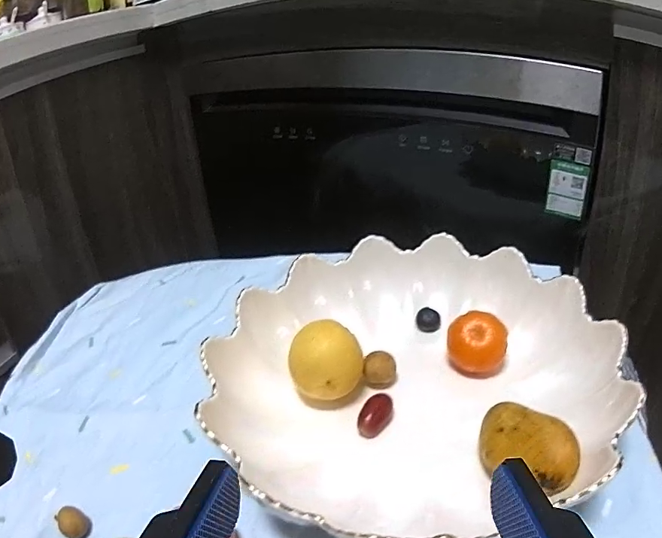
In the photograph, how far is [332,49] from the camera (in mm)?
540

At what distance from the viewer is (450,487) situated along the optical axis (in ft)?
0.83

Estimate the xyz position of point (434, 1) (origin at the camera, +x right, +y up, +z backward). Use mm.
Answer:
(106, 303, -446)

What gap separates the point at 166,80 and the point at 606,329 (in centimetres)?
71.7

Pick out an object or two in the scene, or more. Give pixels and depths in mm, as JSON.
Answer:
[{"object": "lemon", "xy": [326, 362], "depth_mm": 304}, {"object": "small brown fruit", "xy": [378, 368], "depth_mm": 326}, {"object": "red grape", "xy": [375, 414], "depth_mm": 295}, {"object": "white scalloped bowl", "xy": [433, 481], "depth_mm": 260}, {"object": "tangerine", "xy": [476, 343], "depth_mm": 323}, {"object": "blueberry", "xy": [427, 319], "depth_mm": 384}]

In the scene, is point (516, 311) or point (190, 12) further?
point (190, 12)

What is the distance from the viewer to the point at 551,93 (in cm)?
42.9

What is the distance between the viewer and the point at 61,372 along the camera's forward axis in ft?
1.27

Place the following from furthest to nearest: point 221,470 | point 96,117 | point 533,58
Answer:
point 96,117, point 533,58, point 221,470

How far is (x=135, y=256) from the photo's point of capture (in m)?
0.73

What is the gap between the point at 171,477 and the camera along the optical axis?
28.6 centimetres

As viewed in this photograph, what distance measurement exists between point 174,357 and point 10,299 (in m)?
0.34

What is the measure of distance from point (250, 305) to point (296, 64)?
374 mm

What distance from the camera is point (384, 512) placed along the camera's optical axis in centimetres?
24.2

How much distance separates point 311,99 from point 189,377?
0.40m

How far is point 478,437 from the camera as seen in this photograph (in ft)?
0.94

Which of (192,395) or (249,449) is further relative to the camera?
(192,395)

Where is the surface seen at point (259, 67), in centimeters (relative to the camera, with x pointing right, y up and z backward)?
(-10.2, 28.5, -60.4)
